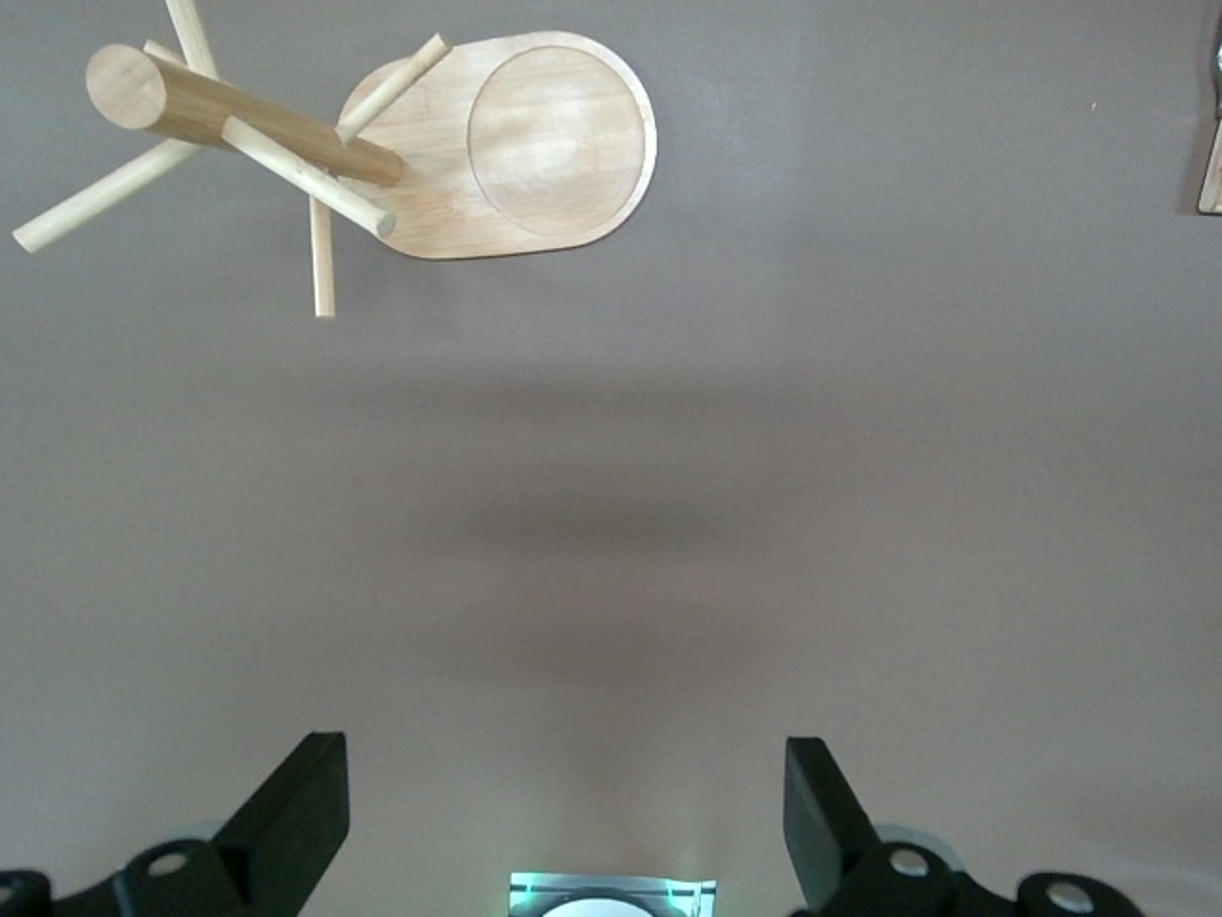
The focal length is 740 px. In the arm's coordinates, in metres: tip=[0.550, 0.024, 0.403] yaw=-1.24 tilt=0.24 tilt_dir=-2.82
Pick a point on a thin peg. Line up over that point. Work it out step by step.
Thin peg: at (430, 56)
Spot straight below the gripper: (602, 370)
Error right in the image ≈ -0.078 m
Error up in the image ≈ 0.188 m
Image right, in the arm's axes = (cos(yaw), sin(yaw)) = (cos(-1.24), sin(-1.24)) = (0.325, -0.946)
Image up, in the arm's axes = (-sin(yaw), cos(yaw)) = (0.946, 0.325)
Move = error right × image right + error up × image up = -0.078 × (0.325, -0.946) + 0.188 × (0.946, 0.325) = (0.152, 0.135) m
Target = tip + move = (0.550, 0.024) + (0.152, 0.135) = (0.702, 0.159) m
Distance to move = √(0.152² + 0.135²) = 0.203 m
Lined up before moving (within 0.02 m)? 0.203 ≥ 0.02, so no
